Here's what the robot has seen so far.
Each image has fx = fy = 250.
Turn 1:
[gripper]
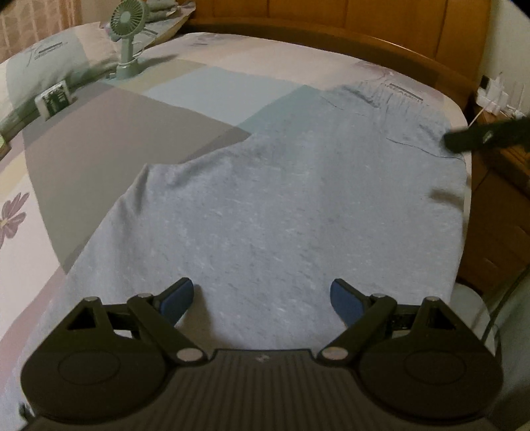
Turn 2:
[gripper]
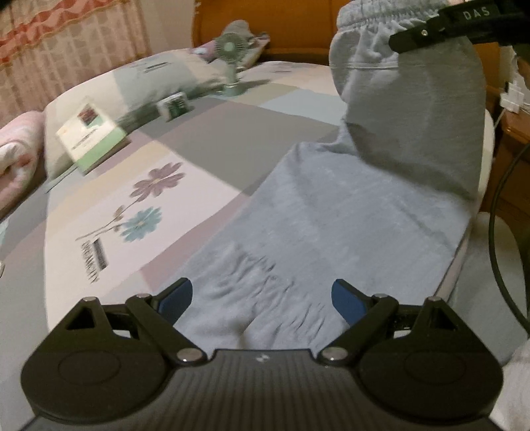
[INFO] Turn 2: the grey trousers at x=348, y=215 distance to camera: 26.5 cm.
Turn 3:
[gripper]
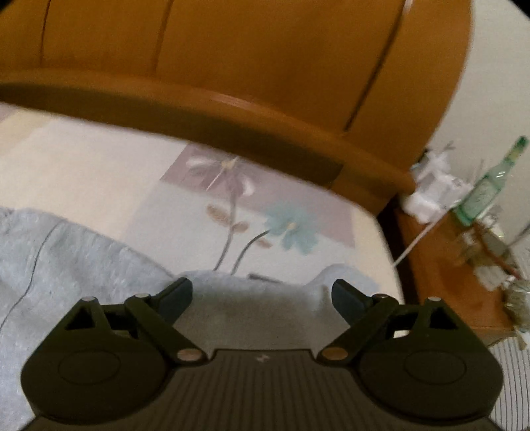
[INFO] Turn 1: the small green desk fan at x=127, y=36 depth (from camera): 37.7 cm.
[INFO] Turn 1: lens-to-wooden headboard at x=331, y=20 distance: 48.6 cm.
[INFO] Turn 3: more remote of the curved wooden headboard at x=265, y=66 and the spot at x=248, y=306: The curved wooden headboard at x=265, y=66.
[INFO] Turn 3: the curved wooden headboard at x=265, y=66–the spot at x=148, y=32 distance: 16.1 cm.
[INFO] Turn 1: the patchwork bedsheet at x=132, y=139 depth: 27.1 cm.
